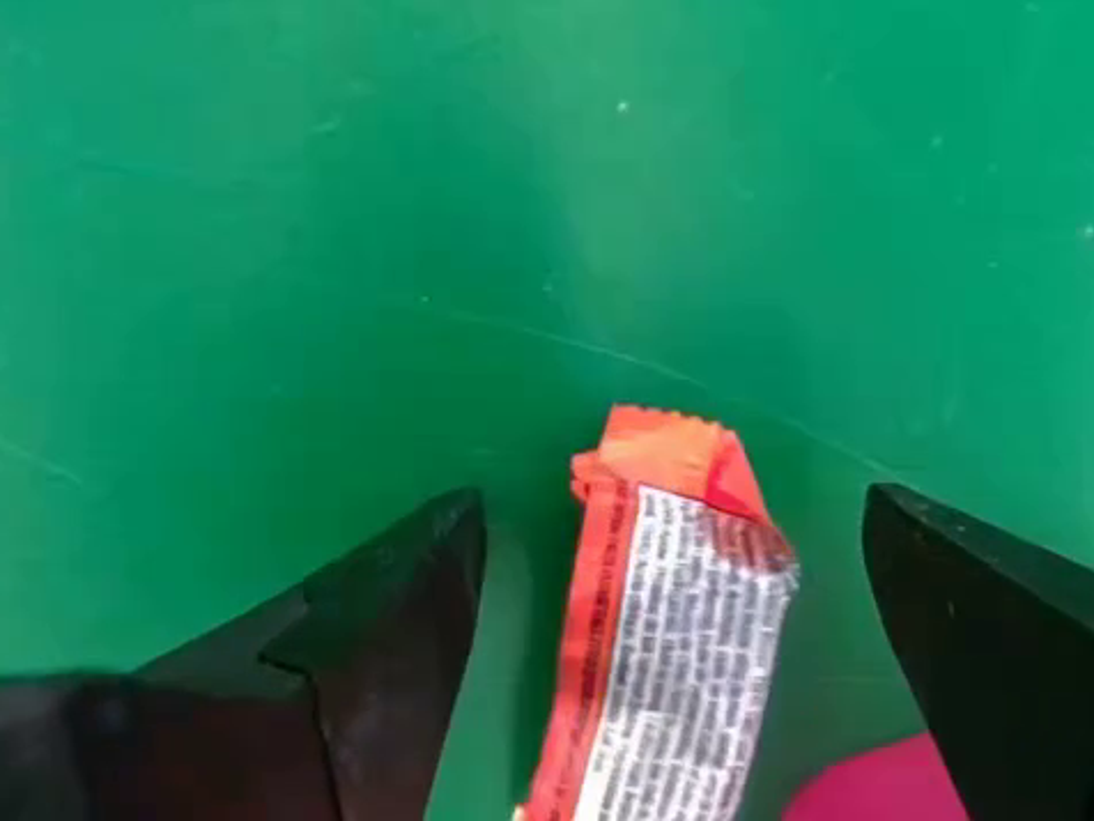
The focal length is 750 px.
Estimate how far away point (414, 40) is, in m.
0.10
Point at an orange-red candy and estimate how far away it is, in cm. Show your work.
Location: (665, 619)
Opposite edges: (566, 611), (777, 644)
Apparent span = √((777 − 566)² + (644 − 611)²) = 214 px
Physical span ≈ 2.8 cm
Depth = focal length × physical span / apparent span = 750 × 2.8 / 214 = 9.8 cm
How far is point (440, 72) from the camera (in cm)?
9.7
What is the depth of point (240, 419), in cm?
10.1
